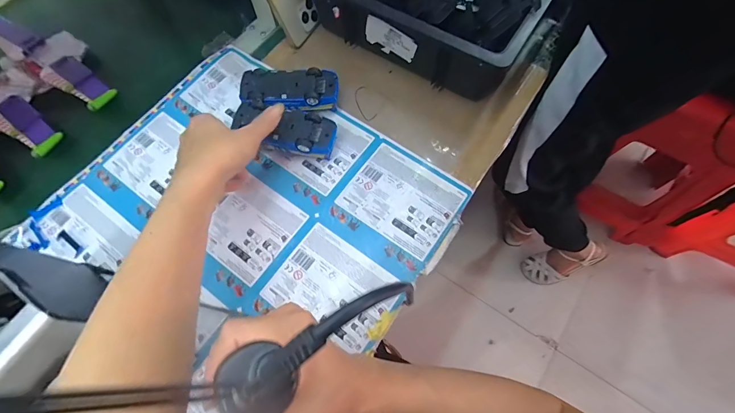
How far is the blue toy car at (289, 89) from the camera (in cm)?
47.1
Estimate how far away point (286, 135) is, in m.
0.42
